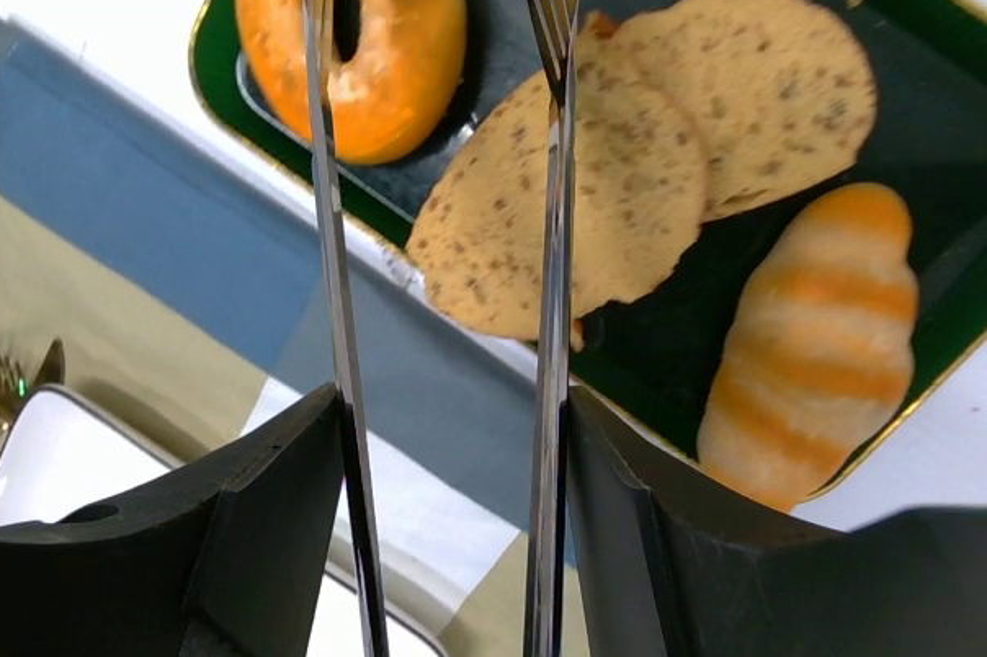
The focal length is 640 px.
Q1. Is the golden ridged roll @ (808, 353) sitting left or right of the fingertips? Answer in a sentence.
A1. With the gripper as reference, the golden ridged roll @ (808, 353) sits to the right.

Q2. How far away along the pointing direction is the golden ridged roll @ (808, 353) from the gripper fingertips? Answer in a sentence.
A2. The axial distance from the jaws to the golden ridged roll @ (808, 353) is 50 millimetres.

